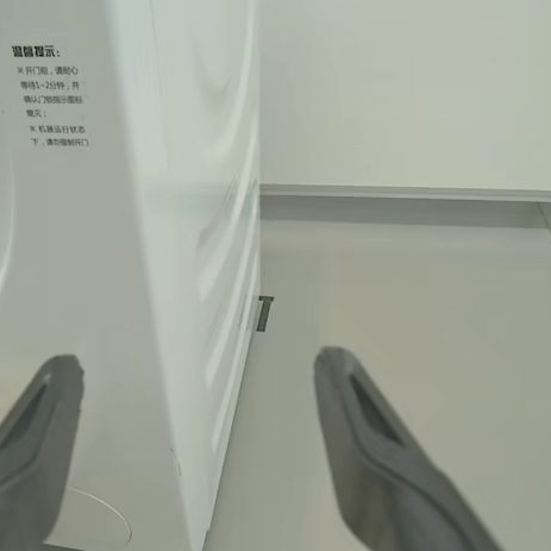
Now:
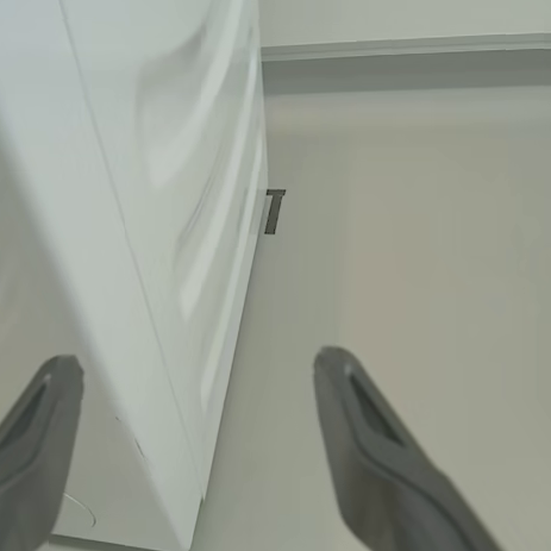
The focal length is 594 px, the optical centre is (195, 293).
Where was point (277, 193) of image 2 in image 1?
[267, 299]
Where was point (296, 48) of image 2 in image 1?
[289, 186]
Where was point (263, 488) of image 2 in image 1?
[253, 528]
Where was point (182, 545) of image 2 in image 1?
out of view
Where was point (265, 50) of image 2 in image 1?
[264, 188]
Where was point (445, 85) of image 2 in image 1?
[404, 222]
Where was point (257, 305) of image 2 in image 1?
[250, 388]
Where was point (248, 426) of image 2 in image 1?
[241, 481]
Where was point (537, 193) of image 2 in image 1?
[471, 312]
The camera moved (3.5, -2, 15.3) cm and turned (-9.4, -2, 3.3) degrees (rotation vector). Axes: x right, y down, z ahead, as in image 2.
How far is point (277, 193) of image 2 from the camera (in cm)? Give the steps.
Match in image 1: (267, 299)
Lens distortion: small
With the camera's turn undone = (267, 299) rotated by (9.4, 2, -3.3) degrees = (287, 196)
Shift in x = 287 − 277 = 10 px
Pixels from centre = 287 − 195 = 92 px
Depth = (focal length × move right − pixels from centre × move ahead) / shift = (594 × 3.5 − 92 × 15.3) / 10 = (2079 − 1407.6) / 10 = 671.4 / 10 = 67.1 cm
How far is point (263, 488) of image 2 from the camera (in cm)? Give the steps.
Match in image 1: (253, 528)
Lens distortion: small
With the camera's turn undone = (253, 528) rotated by (9.4, 2, -3.3) degrees = (281, 418)
Shift in y = 418 − 488 = -70 px
Pixels from centre = 418 − 293 = 125 px
Depth = (focal length × move down − pixels from centre × move ahead) / shift = (594 × (-2) − 125 × 15.3) / (-70) = (-1188 − 1912.5) / (-70) = -3100.5 / (-70) = 44.3 cm
